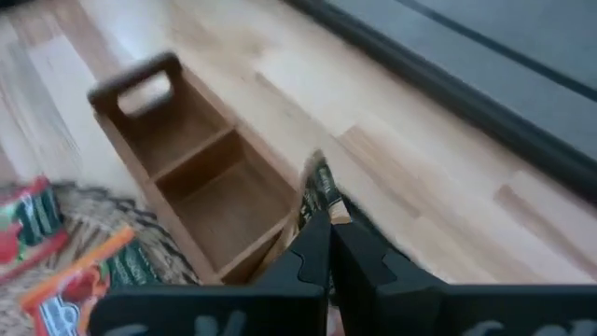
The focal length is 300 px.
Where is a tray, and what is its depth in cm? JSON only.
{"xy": [220, 194], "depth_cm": 23.0}
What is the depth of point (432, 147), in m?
0.252
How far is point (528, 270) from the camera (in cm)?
19.9
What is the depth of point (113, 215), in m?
0.227
